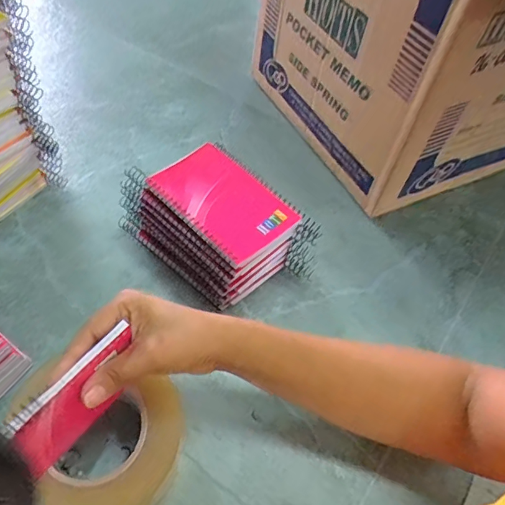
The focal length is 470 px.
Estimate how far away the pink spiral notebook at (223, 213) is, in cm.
43.3
